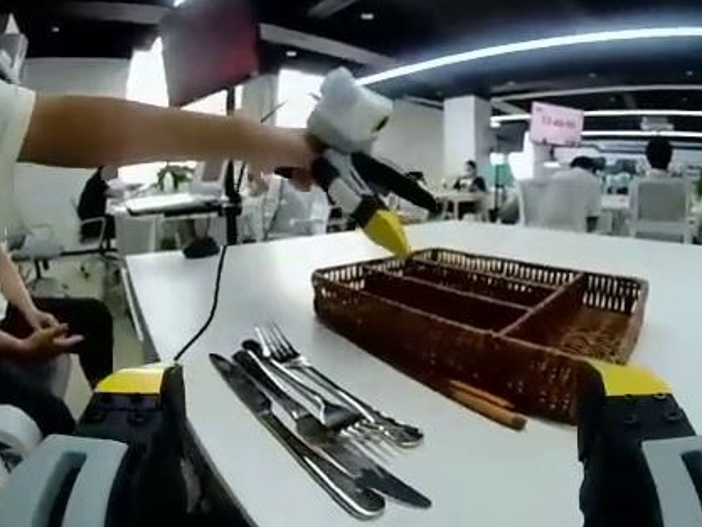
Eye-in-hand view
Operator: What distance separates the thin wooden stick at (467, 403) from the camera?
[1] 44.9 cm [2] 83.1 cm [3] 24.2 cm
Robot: 3
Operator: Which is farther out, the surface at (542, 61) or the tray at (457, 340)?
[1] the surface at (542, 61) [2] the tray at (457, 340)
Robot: 1
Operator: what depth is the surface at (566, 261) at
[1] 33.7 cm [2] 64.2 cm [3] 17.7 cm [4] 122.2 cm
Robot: 2
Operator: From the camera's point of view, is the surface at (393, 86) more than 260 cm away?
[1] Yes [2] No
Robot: 1
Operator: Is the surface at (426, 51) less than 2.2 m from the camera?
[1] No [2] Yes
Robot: 1
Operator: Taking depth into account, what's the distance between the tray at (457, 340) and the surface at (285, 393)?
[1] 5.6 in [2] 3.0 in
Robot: 1
